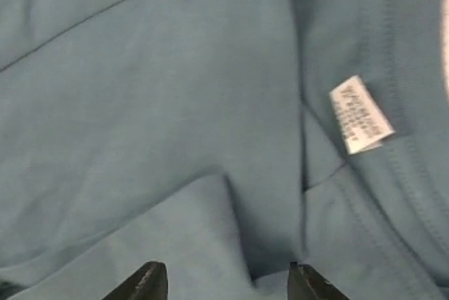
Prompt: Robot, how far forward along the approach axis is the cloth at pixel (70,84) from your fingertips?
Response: Around 10.5 cm forward.

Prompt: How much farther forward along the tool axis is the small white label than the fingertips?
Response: Roughly 6.6 cm ahead of the tips.

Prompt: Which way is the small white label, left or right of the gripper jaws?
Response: The small white label? right.

